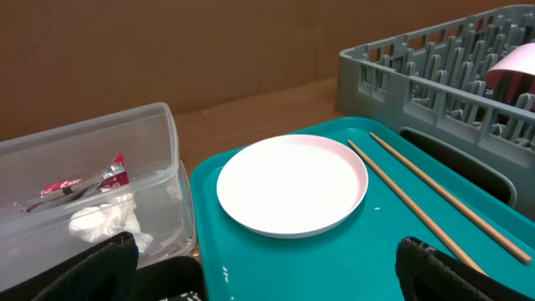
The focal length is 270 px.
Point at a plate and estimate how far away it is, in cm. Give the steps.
Location: (292, 181)
Edges: (216, 186), (367, 186)
Apparent size = 367 - 216 = 151 px
True size ≈ 18.4 cm
Distance from the camera = focal length * true size / apparent size = 270 * 18.4 / 151 = 32.9 cm
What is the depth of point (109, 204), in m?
0.231
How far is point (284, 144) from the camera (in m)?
0.414
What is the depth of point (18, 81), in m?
0.481
